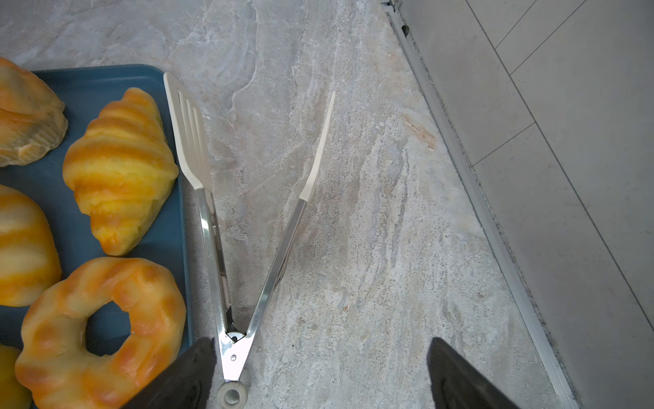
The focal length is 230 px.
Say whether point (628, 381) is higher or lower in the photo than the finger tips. lower
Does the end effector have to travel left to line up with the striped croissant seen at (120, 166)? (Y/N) Y
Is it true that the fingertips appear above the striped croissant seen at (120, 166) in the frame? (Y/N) N
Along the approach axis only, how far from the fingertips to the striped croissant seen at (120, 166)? approx. 11.8cm
